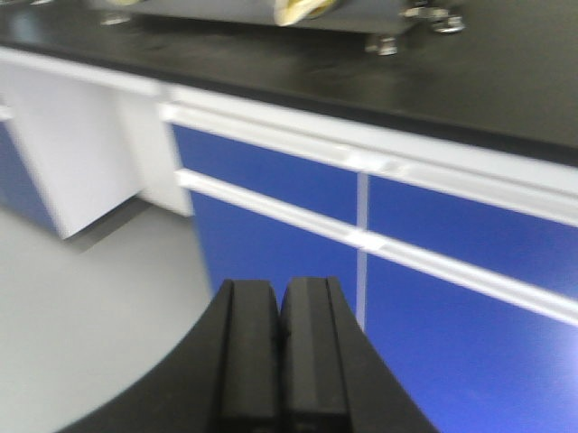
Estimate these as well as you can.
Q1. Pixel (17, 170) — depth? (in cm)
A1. About 139.8cm

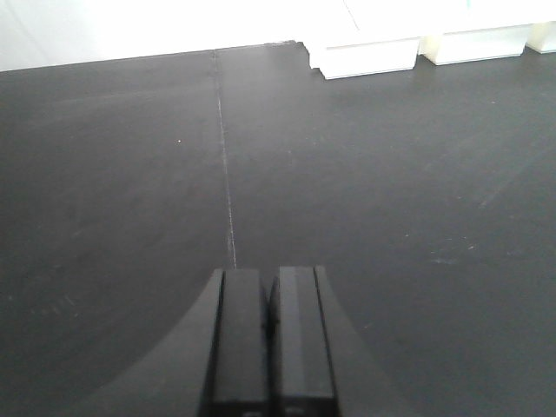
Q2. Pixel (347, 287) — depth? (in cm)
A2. About 29.9cm

